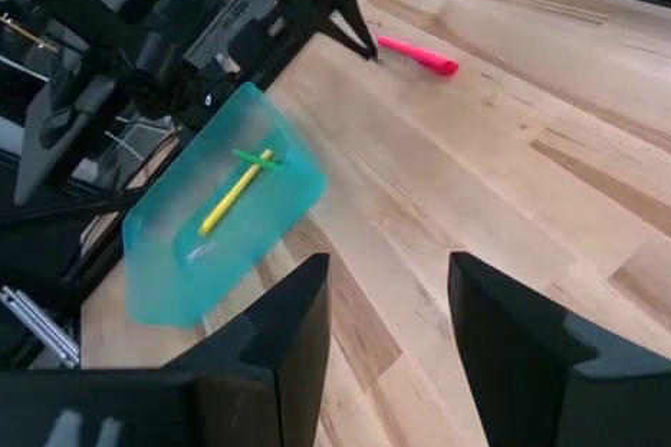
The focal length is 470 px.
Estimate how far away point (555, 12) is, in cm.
40.9
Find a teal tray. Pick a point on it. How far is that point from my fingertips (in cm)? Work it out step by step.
Where the fingertips would meet: pixel (398, 270), depth ≈ 10.9 cm
Teal tray: pixel (188, 268), depth ≈ 57.7 cm
Forward = object depth − fingertip depth = 57.7 − 10.9 = 46.8 cm
Right of the fingertips ≈ -21.5 cm
Down from the fingertips ≈ 7.7 cm
Total distance = √(forward² + right² + down²) = √(46.8² + (-21.5)² + 7.7²) = 52.1 cm
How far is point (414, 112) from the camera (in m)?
0.463
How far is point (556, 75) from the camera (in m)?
0.378
